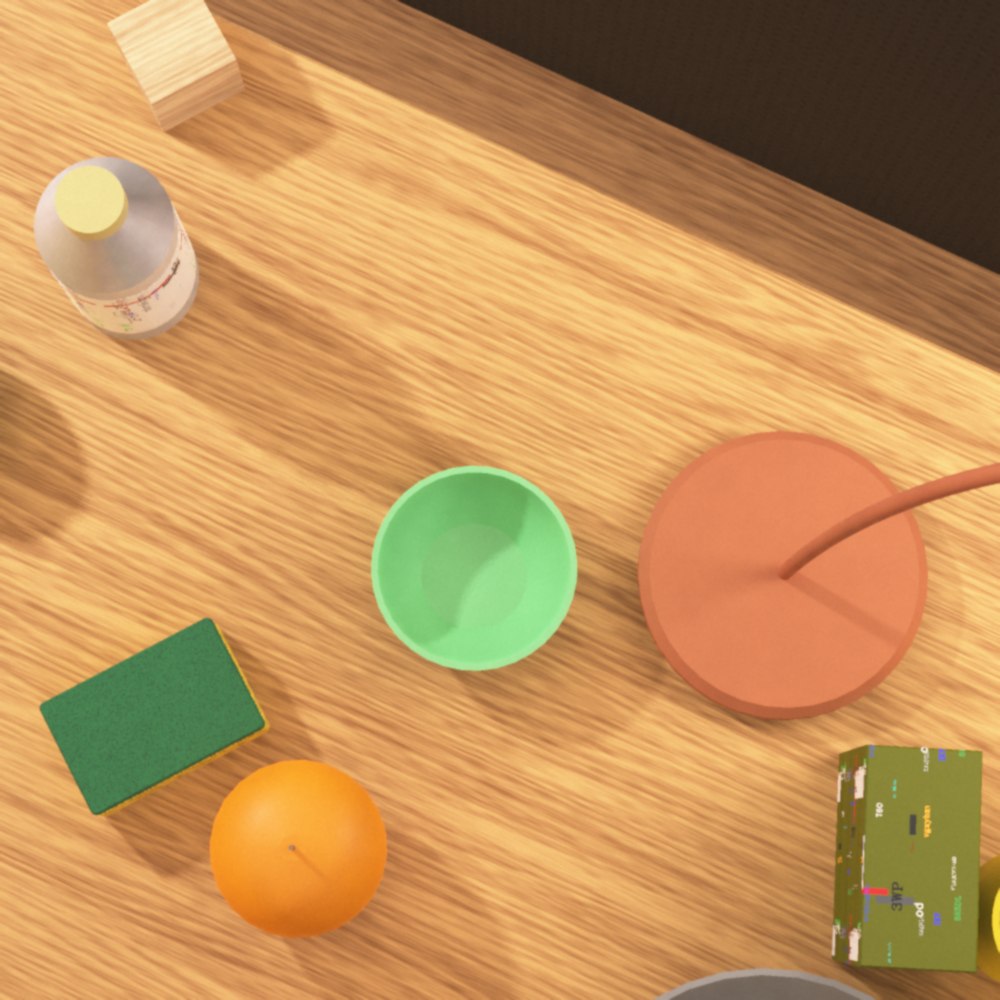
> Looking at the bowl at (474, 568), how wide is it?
95mm
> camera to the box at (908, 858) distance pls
1082mm
